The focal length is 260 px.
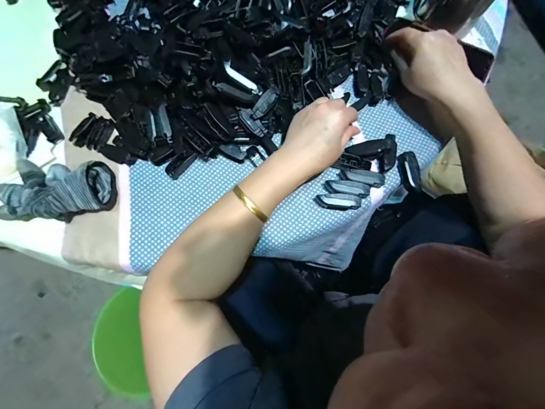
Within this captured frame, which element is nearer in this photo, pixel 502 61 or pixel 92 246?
pixel 92 246

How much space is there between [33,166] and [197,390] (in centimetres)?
34.6

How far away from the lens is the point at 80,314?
1.126m

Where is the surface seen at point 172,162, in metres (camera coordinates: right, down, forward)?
(-0.131, -0.055, 0.336)

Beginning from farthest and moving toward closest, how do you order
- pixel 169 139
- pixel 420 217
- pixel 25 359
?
pixel 25 359
pixel 420 217
pixel 169 139

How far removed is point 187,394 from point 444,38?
448 mm

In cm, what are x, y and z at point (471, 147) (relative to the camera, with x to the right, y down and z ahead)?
(25.4, -7.3, 32.6)

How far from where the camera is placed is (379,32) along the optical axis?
0.387 meters

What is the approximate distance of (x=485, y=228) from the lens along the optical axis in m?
0.358

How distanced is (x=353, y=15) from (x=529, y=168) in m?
0.308

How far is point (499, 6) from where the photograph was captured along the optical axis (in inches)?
16.60

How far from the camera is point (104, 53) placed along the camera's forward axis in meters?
0.349

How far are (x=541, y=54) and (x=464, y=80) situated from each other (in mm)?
1857

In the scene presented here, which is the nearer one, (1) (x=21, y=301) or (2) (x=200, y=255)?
(2) (x=200, y=255)

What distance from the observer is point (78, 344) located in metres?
1.097

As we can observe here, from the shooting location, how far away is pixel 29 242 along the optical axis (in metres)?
0.330

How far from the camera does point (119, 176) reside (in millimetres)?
338

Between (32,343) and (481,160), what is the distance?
152.9 cm

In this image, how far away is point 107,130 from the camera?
34.8cm

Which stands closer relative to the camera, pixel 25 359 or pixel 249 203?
pixel 249 203

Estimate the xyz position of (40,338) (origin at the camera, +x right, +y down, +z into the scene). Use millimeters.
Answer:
(-940, 543, 1037)

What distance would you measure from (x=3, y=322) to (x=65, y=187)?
3.814ft

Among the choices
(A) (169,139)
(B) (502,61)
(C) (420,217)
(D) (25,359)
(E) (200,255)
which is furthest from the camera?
(B) (502,61)
